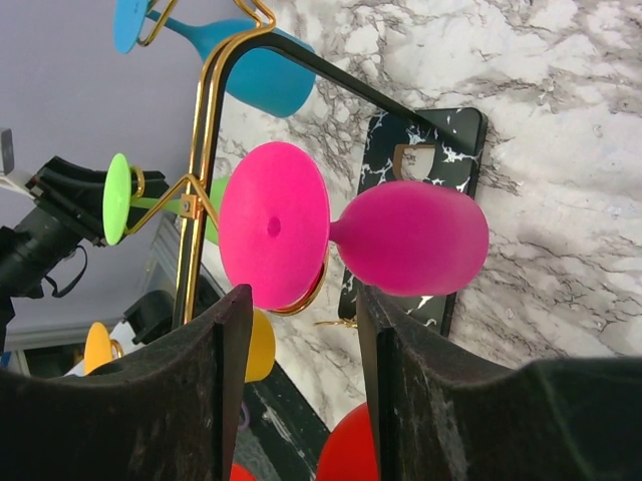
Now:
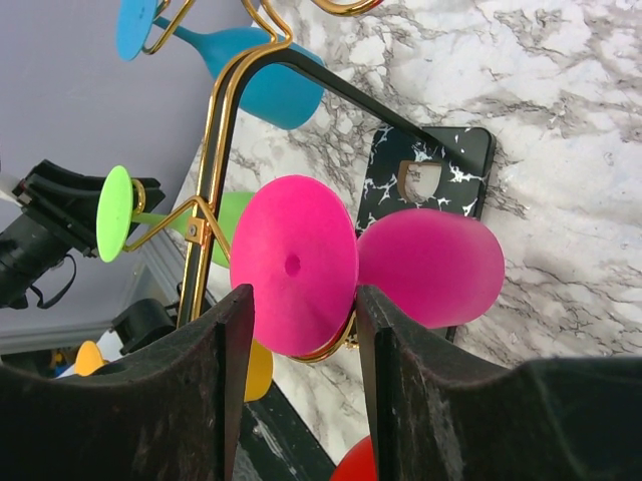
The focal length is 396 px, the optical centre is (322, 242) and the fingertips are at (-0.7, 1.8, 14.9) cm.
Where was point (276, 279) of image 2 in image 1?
[259, 241]
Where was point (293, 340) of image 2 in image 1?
[274, 293]
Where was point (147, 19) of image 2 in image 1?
[141, 13]
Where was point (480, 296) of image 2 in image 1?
[464, 264]
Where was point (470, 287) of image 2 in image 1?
[453, 255]
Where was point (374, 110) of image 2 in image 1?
[368, 95]
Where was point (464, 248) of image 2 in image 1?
[448, 217]
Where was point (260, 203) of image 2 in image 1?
[243, 171]
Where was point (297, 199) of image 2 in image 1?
[277, 165]
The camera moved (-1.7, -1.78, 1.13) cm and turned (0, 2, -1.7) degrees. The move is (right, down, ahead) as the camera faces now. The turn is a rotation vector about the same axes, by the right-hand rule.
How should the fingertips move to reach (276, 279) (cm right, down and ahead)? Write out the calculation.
Same point in image 1: (259, 241)
Lens distortion: small
Corrected for the turn = (259, 241) rotated by (0, -2, 1.7) degrees = (245, 239)
Parallax in y = 239 - 279 = -40 px
Pixels from centre = 239 - 242 = -3 px
Depth = (focal length * move down - pixels from centre * move ahead) / parallax = (396 * (-1.78) - (-3) * 1.13) / (-40) = (-704.88 - (-3.39)) / (-40) = -701.49 / (-40) = 17.5 cm
Right of the camera = (x - centre x) * depth / focal length = (276 - 322) * 17.5 / 396 = -2.0 cm
Down from the camera = (y - centre y) * depth / focal length = (279 - 242) * 17.5 / 396 = 1.6 cm
Offset = (right, down, depth) - fingertips = (-2.0, 1.6, 17.5) - (-0.7, 1.8, 14.9) = (-1.3, -0.2, 2.6) cm
Would closing now pinch that exact spot? no
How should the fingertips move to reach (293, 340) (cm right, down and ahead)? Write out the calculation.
Same point in image 1: (274, 293)
Lens distortion: small
Corrected for the turn = (274, 293) rotated by (0, -2, 1.7) degrees = (258, 292)
Parallax in y = 292 - 340 = -48 px
Pixels from centre = 292 - 242 = 50 px
Depth = (focal length * move down - pixels from centre * move ahead) / parallax = (396 * (-1.78) - 50 * 1.13) / (-48) = (-704.88 - 56.5) / (-48) = -761.38 / (-48) = 15.9 cm
Right of the camera = (x - centre x) * depth / focal length = (293 - 322) * 15.9 / 396 = -1.2 cm
Down from the camera = (y - centre y) * depth / focal length = (340 - 242) * 15.9 / 396 = 3.9 cm
Offset = (right, down, depth) - fingertips = (-1.2, 3.9, 15.9) - (-0.7, 1.8, 14.9) = (-0.5, 2.1, 1.0) cm
Would closing now pinch that exact spot? no
